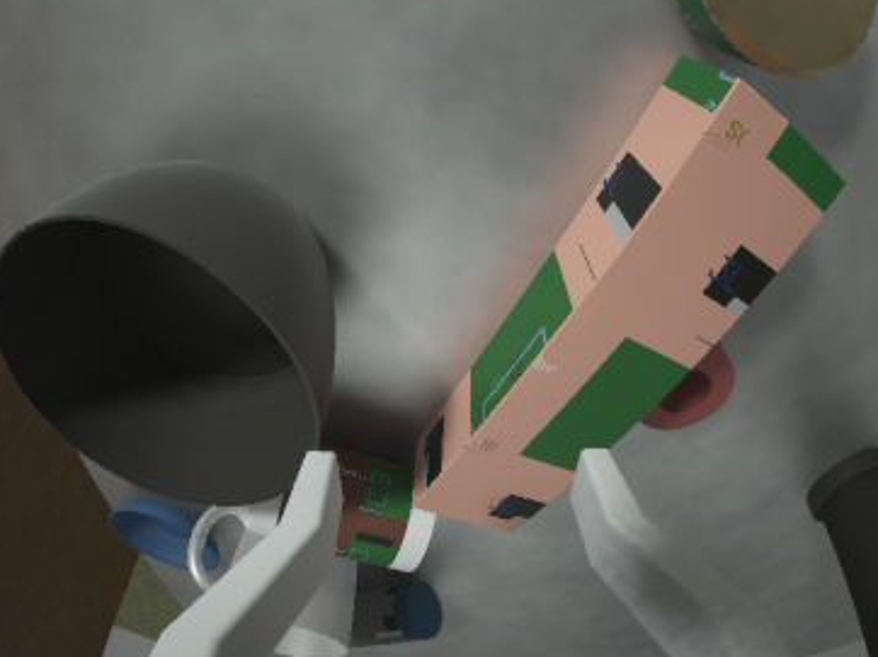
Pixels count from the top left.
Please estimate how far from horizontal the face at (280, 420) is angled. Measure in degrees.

80

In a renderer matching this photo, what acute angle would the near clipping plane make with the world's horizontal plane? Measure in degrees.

38

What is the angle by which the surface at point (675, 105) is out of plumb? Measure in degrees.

0

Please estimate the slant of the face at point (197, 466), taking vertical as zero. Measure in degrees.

3

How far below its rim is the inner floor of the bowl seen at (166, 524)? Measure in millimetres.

26

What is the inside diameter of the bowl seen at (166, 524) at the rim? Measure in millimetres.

107

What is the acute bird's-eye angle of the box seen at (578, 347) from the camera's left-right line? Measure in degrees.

64

